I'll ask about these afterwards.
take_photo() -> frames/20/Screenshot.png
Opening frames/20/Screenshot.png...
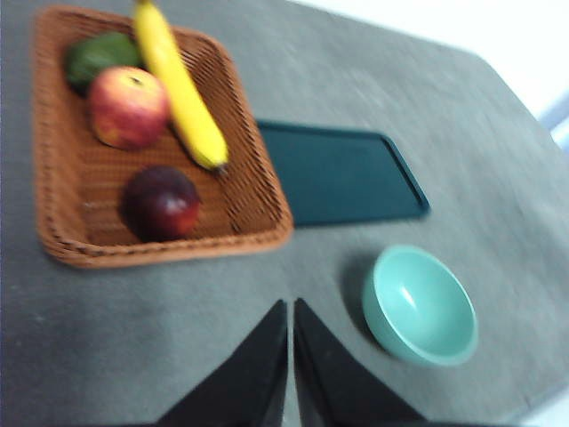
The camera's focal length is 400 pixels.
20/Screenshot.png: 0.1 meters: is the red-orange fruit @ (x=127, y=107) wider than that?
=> no
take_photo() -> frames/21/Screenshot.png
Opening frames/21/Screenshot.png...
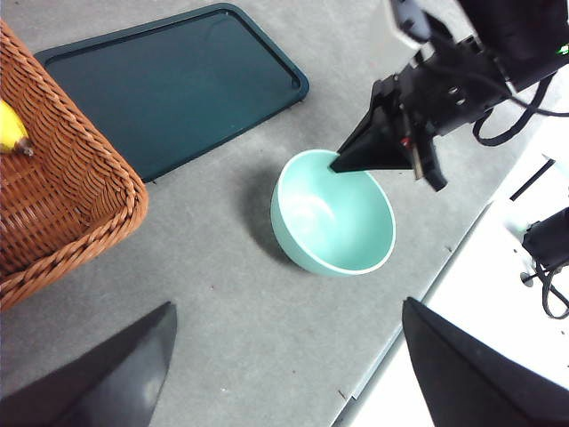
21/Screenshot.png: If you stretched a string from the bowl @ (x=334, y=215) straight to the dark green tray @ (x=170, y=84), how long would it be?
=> 0.219 meters
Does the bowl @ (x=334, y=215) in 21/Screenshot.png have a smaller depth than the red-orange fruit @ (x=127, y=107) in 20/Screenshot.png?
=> no
